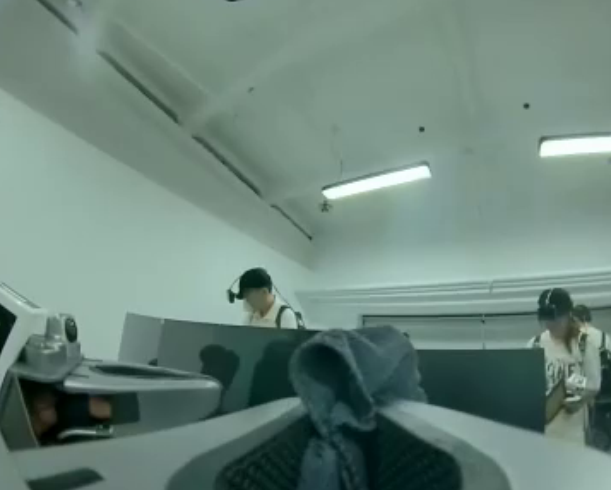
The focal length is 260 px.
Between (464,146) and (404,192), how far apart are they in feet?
3.317

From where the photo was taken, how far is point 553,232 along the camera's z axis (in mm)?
2189

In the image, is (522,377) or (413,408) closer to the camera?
(413,408)

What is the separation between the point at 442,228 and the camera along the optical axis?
3.110 metres

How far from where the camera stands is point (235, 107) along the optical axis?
277.8 centimetres

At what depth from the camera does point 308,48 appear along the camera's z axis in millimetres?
1898

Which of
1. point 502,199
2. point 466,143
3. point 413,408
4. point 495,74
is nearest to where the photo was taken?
point 413,408

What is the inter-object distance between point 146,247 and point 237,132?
1.731 meters

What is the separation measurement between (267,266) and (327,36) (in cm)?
278.0

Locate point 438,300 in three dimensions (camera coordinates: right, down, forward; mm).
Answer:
(1700, 698, 2950)

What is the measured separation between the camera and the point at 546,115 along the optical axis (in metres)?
1.761

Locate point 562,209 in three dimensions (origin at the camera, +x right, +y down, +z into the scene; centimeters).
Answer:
(301.2, -50.5, 218.6)

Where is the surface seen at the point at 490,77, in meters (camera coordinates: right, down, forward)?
(1.566, -1.535, 1.739)

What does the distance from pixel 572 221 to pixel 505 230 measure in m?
0.834

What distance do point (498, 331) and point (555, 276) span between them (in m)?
0.974

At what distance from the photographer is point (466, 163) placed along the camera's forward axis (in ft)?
8.396

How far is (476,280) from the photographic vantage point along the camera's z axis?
2521 mm

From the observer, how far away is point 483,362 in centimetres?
45.8

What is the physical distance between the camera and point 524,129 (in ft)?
6.450

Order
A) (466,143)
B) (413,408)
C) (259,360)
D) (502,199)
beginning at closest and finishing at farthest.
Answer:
(413,408), (259,360), (466,143), (502,199)

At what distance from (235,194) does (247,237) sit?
1.961 ft

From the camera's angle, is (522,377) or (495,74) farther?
(495,74)

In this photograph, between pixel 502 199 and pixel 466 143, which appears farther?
pixel 502 199
